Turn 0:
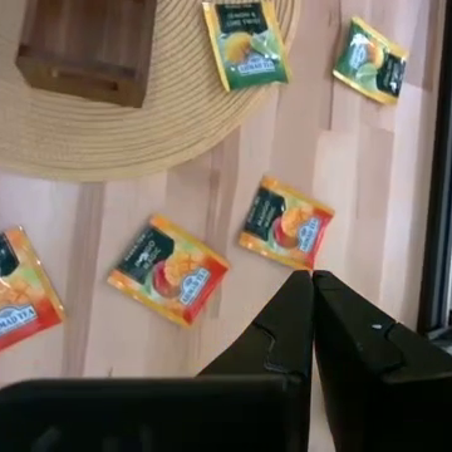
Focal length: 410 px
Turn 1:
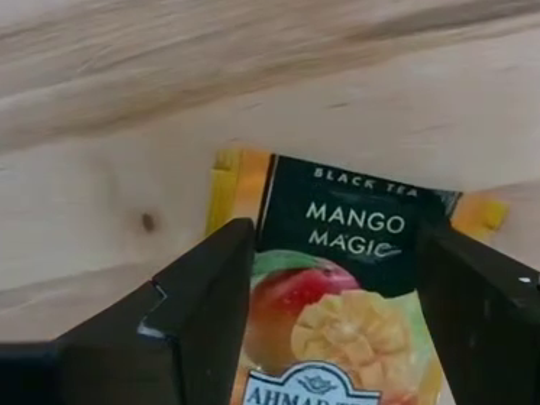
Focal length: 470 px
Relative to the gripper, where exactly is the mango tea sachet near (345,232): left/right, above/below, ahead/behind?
0.0cm to the right, 0.6cm up, 0.6cm back
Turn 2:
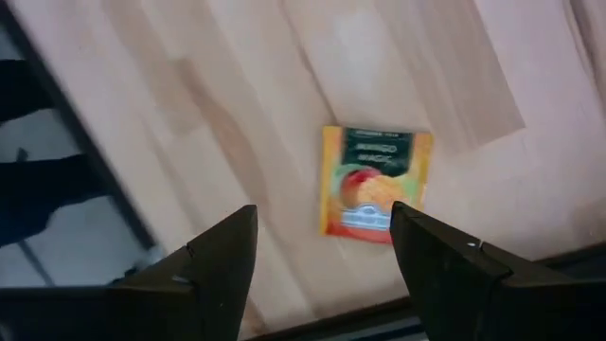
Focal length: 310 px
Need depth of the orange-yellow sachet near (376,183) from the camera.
19.8cm
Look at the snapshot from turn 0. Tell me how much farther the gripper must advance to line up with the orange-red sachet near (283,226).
24.7cm
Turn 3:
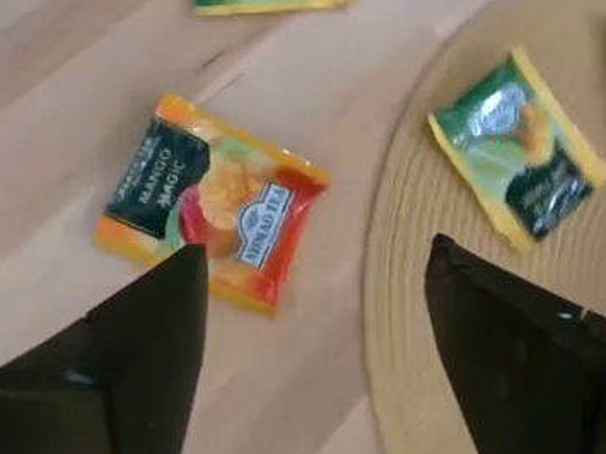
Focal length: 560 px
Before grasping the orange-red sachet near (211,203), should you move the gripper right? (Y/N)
N
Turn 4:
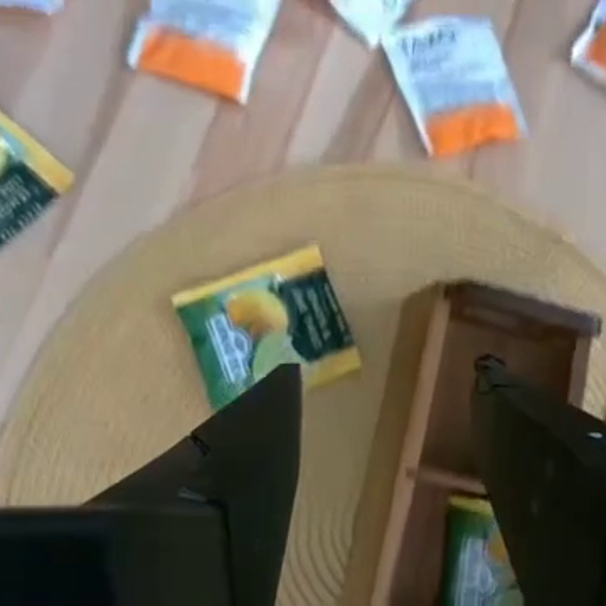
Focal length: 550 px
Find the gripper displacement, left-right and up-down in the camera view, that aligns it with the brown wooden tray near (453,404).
4.4cm to the right, 9.2cm down
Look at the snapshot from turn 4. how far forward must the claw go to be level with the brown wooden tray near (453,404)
14.5cm
